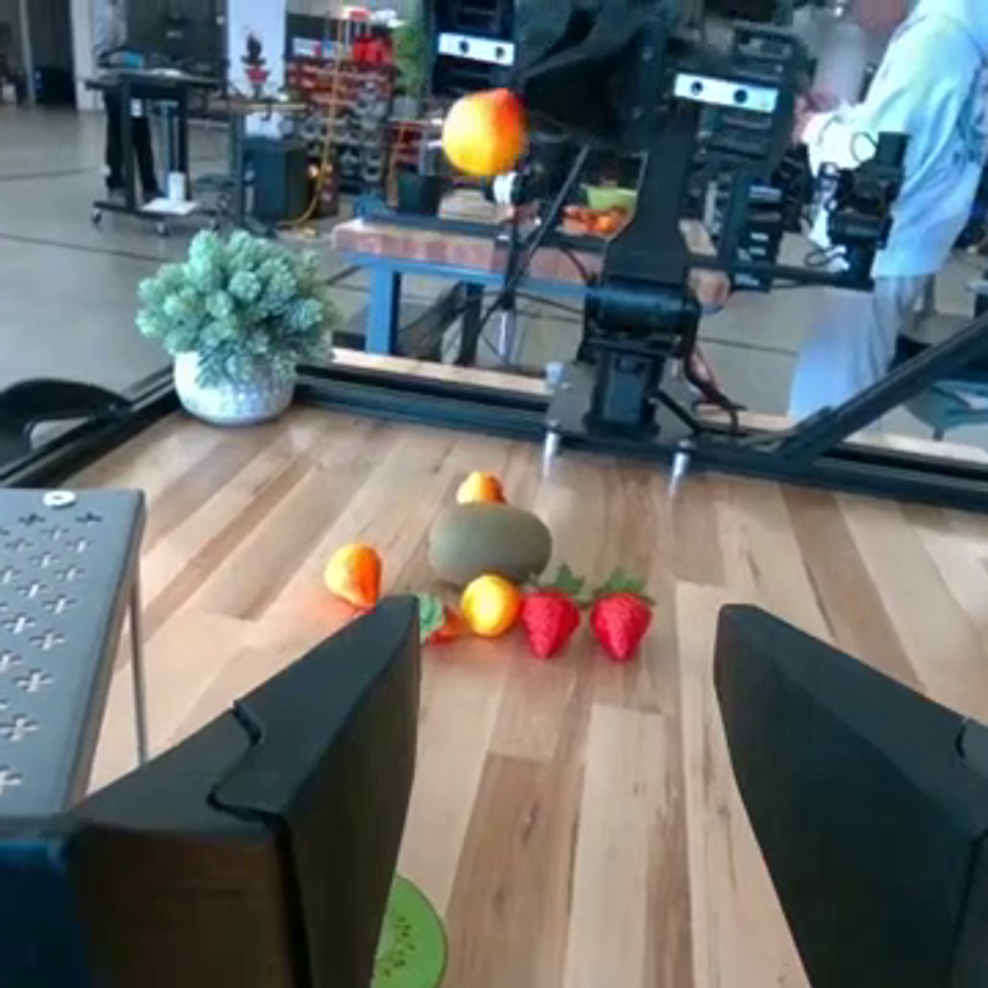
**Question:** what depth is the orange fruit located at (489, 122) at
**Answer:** Looks like 0.333 metres.

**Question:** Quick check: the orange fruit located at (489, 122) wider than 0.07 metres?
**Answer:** No

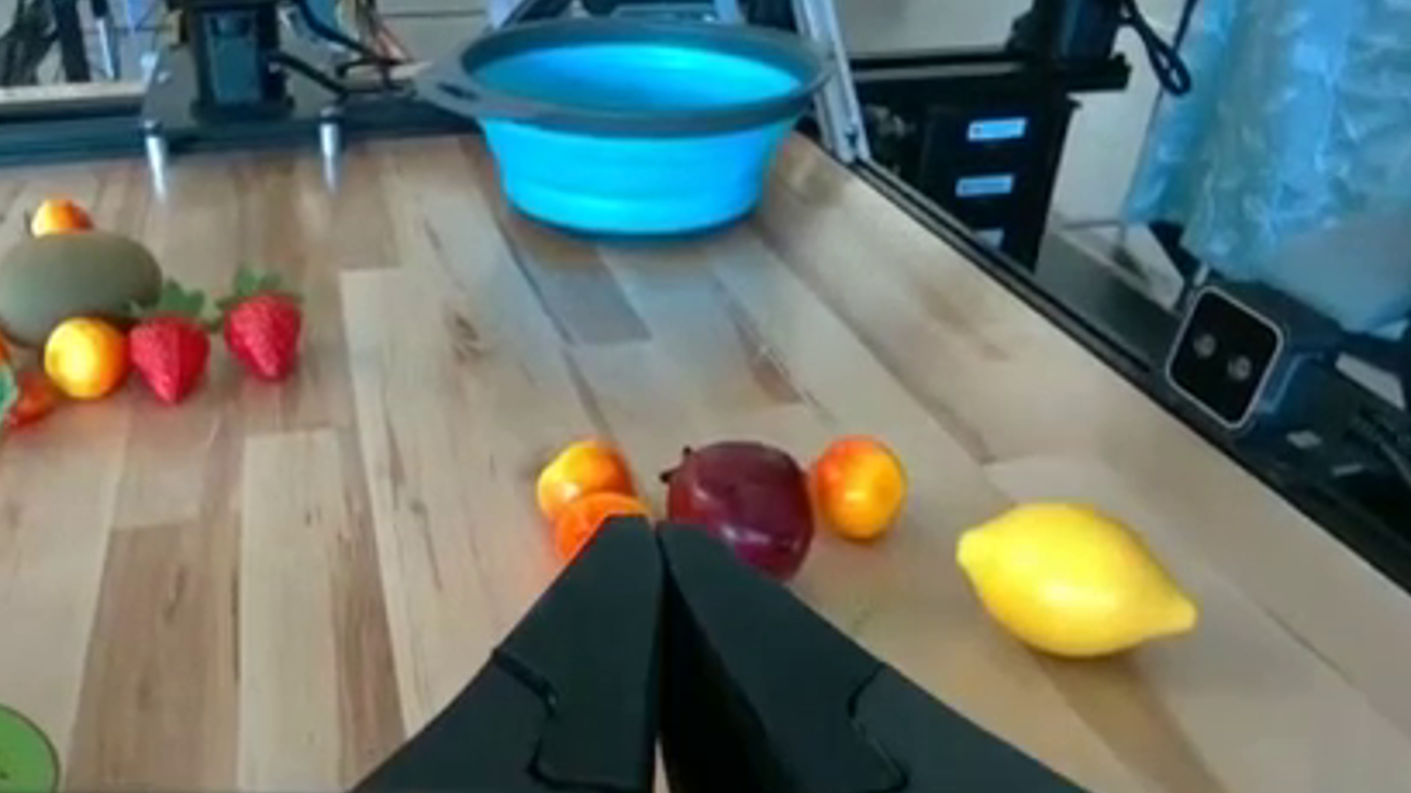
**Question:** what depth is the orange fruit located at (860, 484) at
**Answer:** Looks like 0.370 metres.

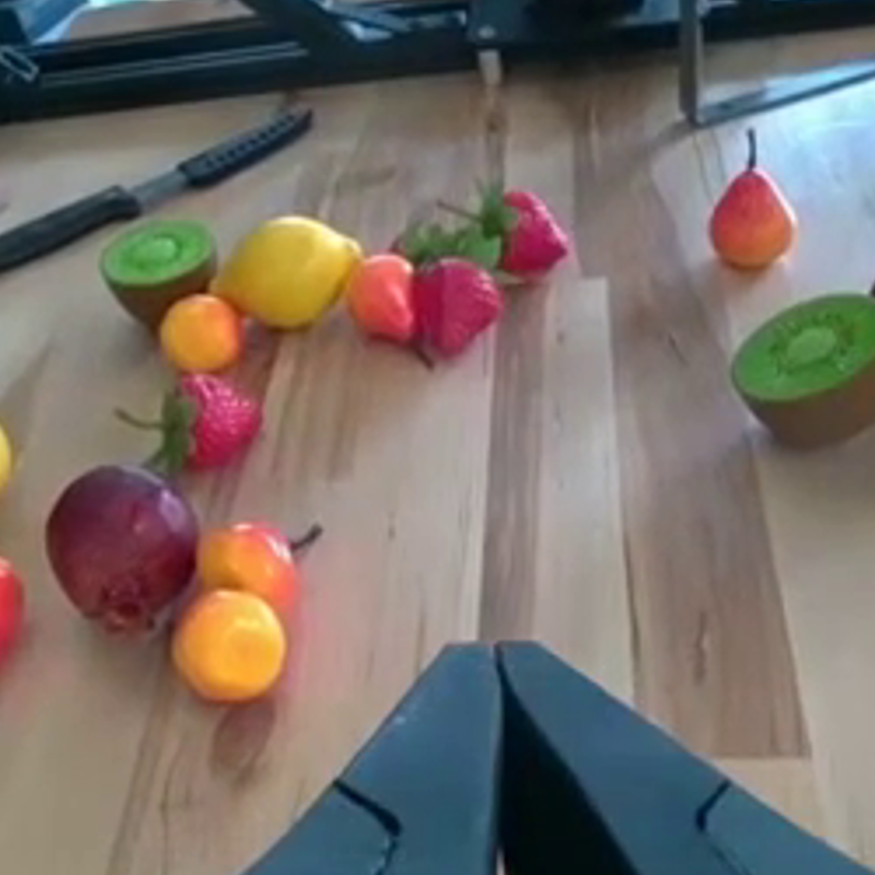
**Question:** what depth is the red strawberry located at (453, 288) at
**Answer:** Looks like 0.426 metres.

